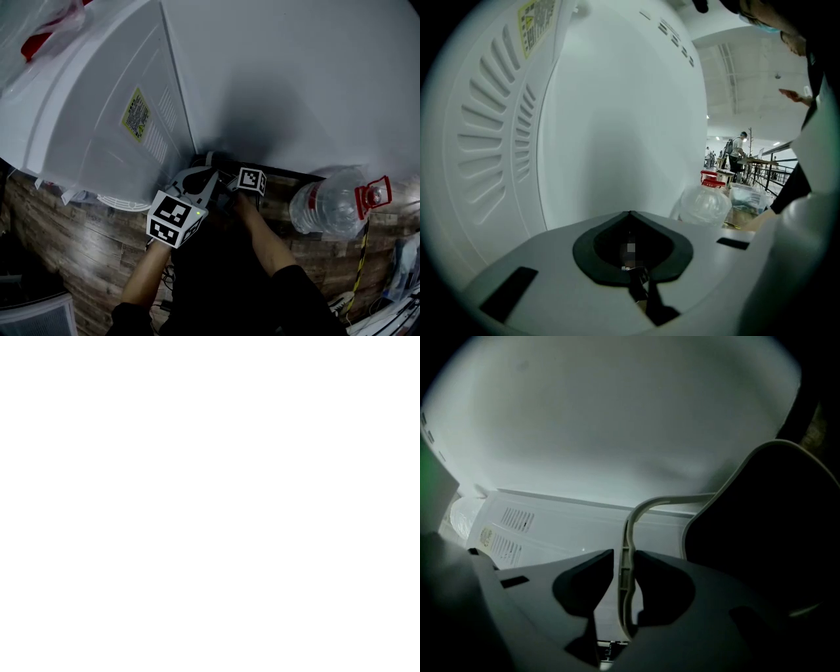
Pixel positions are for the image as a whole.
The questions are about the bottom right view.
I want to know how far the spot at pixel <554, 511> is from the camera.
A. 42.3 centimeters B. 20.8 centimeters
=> B.
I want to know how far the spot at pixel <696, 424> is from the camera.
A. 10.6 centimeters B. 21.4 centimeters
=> A.
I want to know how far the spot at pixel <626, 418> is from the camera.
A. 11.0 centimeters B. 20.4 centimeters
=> A.
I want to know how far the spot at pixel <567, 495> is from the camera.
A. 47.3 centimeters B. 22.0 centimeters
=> B.
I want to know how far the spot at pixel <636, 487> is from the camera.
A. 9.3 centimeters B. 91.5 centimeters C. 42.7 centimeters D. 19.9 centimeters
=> D.
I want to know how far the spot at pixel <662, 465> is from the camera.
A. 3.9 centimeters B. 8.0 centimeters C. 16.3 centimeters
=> C.
